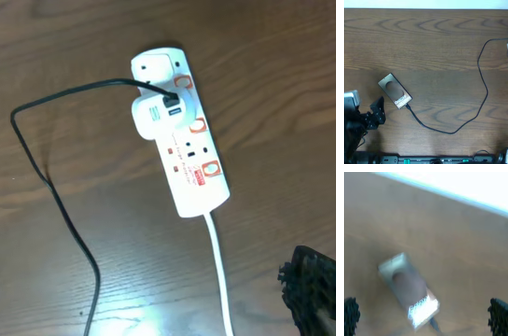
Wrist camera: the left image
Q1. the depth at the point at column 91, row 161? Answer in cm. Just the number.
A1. 39.2

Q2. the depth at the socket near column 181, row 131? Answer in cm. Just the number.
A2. 36.8

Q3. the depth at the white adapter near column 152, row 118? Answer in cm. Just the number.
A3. 33.6

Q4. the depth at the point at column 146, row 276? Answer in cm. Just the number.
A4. 39.0

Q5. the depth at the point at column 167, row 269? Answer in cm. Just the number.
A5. 39.0

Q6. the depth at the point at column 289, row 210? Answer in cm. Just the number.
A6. 39.2

